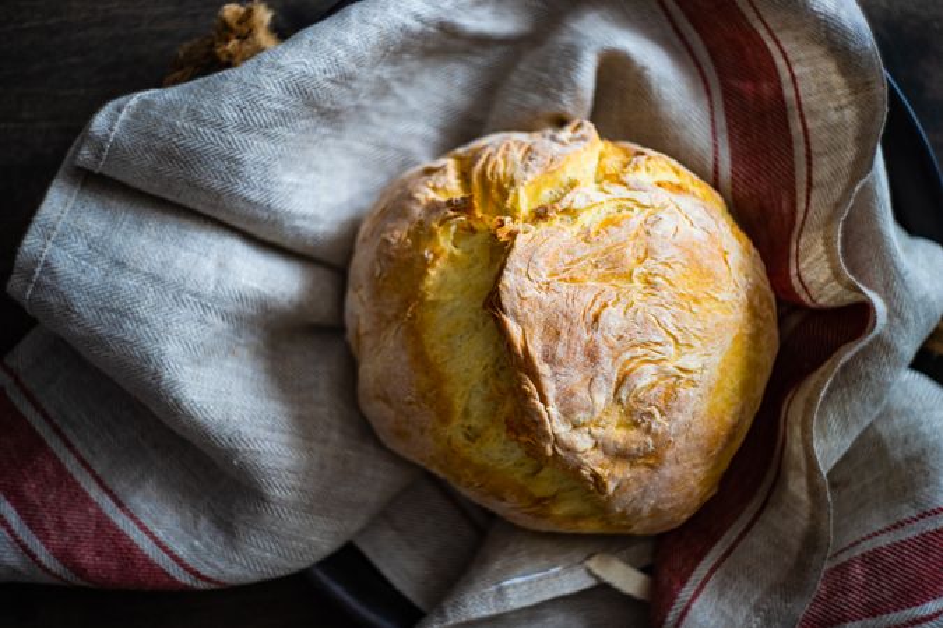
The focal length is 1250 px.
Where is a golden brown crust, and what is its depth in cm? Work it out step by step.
Pixel: (560, 331)
Edges: (363, 226), (745, 427)
Apparent size = √((745 − 363)² + (427 − 226)²) = 432 px
Physical size ≈ 19.0 cm
Distance from the camera = focal length × physical size / apparent size = 1250 × 19.0 / 432 = 55.0 cm
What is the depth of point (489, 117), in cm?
63.5
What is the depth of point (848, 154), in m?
0.569
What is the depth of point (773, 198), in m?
0.598
